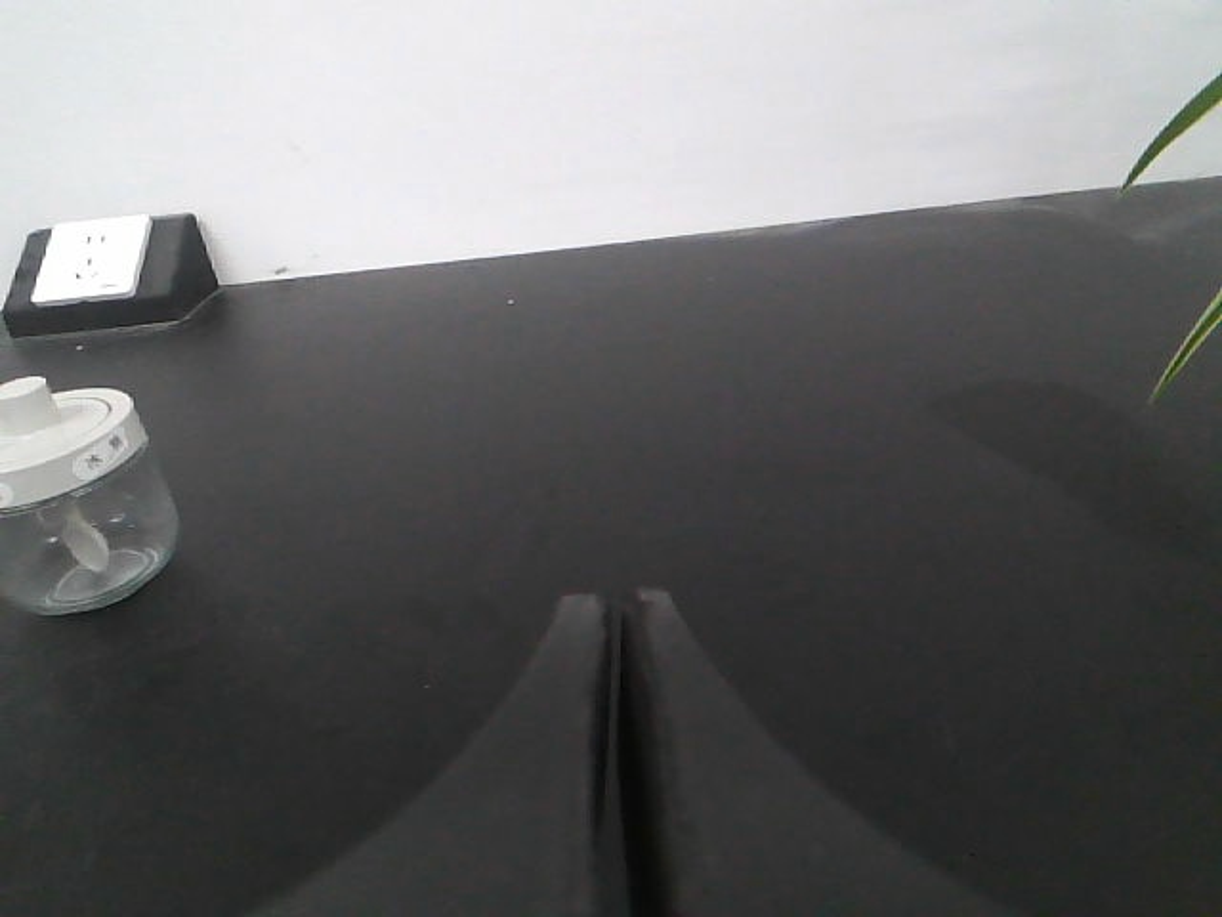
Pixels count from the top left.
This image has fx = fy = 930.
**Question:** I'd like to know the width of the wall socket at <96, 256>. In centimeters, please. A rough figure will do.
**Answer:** I'd put it at 9 centimeters.

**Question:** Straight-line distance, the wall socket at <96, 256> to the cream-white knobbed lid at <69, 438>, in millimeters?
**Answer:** It comes to 473 millimeters.

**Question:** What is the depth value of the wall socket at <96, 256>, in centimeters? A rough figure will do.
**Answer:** 80 centimeters or so.

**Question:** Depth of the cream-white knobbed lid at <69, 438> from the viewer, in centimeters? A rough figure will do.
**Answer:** That's 40 centimeters.

